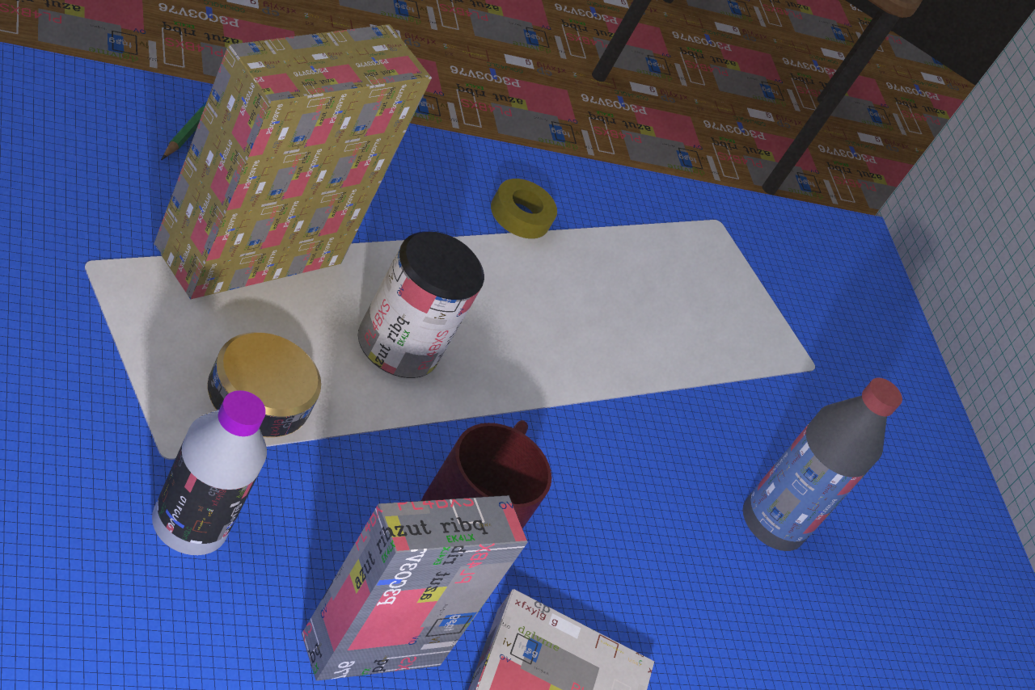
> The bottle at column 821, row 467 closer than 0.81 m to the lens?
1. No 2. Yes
1. No
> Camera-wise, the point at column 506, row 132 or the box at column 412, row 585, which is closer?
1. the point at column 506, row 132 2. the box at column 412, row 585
2. the box at column 412, row 585
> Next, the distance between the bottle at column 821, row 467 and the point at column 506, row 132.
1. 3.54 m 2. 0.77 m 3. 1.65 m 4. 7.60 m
3. 1.65 m
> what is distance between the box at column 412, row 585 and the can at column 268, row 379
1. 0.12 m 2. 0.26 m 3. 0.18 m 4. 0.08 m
2. 0.26 m
